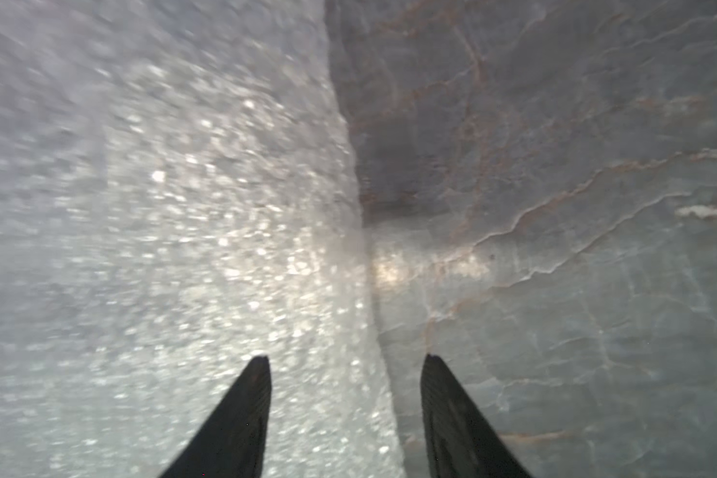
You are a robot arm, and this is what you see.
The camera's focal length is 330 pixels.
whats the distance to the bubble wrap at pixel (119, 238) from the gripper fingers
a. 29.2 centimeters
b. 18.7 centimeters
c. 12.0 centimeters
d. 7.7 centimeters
c
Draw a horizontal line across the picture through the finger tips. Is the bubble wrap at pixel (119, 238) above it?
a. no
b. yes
b
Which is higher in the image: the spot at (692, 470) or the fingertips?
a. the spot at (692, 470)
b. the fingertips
b
